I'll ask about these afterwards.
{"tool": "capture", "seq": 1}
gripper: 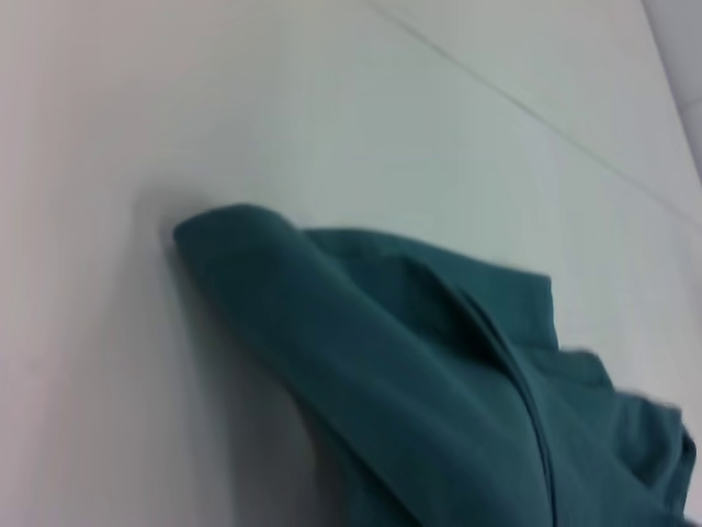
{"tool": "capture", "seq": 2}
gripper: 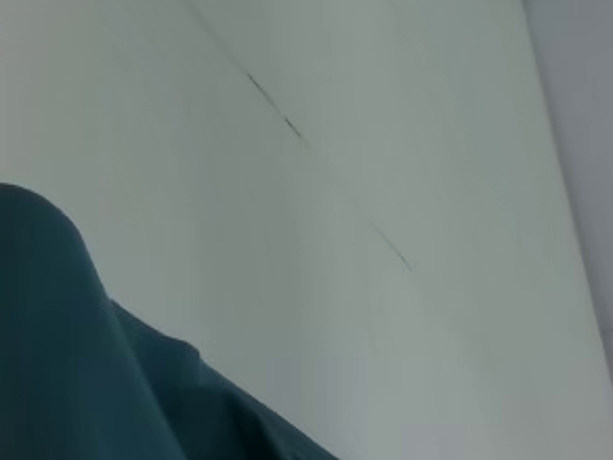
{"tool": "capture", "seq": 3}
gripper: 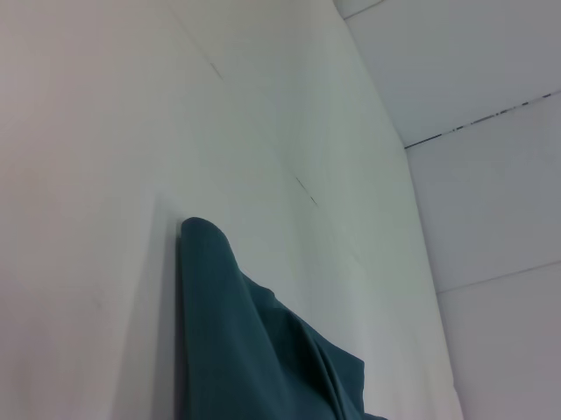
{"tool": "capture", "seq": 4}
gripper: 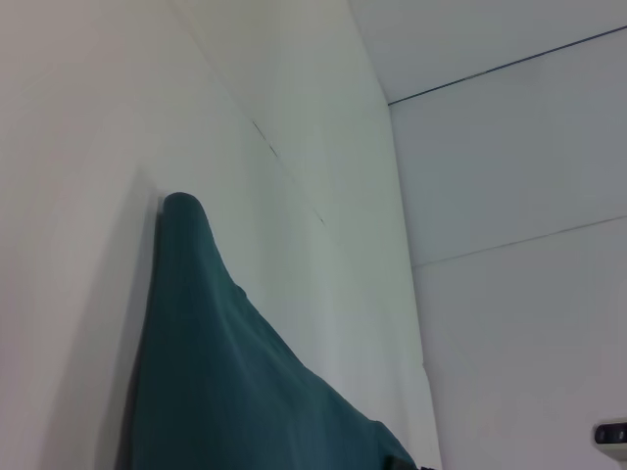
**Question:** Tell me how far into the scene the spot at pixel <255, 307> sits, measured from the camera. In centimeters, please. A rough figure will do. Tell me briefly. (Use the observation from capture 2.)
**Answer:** Roughly 43 centimetres.

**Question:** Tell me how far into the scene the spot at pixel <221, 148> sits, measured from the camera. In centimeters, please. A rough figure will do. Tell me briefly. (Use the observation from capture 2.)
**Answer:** Estimated at 45 centimetres.

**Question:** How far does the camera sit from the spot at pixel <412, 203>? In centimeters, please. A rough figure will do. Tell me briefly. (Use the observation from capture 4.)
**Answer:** Somewhere near 113 centimetres.

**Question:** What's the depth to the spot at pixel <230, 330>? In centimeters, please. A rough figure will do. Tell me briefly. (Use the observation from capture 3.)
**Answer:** 26 centimetres from the camera.

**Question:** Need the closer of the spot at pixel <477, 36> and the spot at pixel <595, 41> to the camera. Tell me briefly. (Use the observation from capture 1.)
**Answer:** The nearer one is the spot at pixel <477, 36>.

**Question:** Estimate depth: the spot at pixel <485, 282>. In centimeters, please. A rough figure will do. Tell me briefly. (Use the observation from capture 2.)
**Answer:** The depth is 76 centimetres.

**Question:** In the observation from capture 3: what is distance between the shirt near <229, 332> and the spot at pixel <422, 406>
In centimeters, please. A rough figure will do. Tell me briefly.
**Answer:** Best guess: 49 centimetres.

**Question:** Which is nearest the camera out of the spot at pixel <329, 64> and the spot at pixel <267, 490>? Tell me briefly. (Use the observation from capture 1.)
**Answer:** It looks like the spot at pixel <267, 490> is nearer.

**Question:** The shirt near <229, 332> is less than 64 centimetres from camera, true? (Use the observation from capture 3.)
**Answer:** Yes

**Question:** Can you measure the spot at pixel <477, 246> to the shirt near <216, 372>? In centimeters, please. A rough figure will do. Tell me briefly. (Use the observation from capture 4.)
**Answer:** That's roughly 85 centimetres.

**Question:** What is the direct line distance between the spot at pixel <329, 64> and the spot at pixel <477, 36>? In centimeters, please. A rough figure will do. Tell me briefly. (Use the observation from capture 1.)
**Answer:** That's roughly 19 centimetres.

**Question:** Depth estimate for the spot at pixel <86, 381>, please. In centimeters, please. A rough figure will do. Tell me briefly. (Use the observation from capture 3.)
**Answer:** The depth is 20 centimetres.

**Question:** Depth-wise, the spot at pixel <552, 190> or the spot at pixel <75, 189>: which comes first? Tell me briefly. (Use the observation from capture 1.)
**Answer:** the spot at pixel <75, 189>

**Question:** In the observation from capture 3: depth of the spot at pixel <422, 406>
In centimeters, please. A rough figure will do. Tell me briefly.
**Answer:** Its depth is about 67 centimetres.

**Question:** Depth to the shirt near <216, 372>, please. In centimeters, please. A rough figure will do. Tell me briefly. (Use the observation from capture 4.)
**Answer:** It's roughly 26 centimetres from the lens.

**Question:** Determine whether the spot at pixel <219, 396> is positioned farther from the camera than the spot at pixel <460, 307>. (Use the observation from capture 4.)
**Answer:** No

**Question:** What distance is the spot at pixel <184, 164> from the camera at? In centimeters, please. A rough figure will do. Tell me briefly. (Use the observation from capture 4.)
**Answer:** About 35 centimetres.

